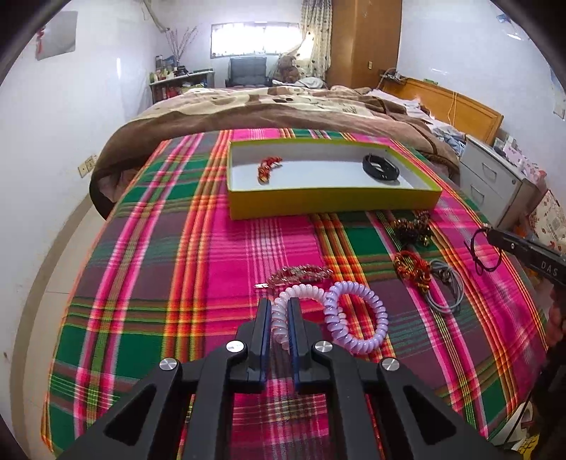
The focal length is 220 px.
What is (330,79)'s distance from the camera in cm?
210.1

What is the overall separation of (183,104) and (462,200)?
1.106m

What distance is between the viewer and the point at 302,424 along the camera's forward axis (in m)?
0.095

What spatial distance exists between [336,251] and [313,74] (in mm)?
3015

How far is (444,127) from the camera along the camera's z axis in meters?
0.953

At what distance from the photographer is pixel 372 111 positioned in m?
1.076

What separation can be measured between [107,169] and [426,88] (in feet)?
7.463

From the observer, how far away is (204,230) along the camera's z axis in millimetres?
202

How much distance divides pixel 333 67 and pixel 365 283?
294.0 cm

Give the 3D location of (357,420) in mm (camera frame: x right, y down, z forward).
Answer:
(19, 44, 39)

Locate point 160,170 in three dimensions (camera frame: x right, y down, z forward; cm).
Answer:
(-18.7, -12.0, 28.6)

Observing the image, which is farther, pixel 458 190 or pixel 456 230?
pixel 458 190

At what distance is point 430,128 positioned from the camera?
0.969 metres

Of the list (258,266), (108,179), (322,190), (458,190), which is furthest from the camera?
(108,179)

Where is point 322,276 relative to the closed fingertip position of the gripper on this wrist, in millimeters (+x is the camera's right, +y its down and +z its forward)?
(34, -12, 39)

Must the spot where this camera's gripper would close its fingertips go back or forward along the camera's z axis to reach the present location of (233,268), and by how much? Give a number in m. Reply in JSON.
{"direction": "forward", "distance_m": 0.044}

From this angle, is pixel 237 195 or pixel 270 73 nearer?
pixel 237 195

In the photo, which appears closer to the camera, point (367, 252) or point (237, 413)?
point (237, 413)

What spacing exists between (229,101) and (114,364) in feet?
3.667

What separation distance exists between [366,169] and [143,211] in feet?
1.037

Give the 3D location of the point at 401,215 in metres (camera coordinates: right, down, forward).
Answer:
(0.150, -0.040, 0.239)

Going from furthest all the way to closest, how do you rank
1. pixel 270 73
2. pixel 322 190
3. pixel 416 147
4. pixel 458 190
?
pixel 270 73 > pixel 416 147 > pixel 458 190 > pixel 322 190

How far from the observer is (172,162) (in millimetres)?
309

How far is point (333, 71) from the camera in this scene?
198.1cm

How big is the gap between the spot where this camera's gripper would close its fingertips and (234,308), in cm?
3.9

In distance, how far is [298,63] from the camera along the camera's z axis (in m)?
2.054

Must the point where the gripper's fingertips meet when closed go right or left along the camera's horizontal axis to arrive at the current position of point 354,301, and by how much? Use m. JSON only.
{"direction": "right", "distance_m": 0.057}
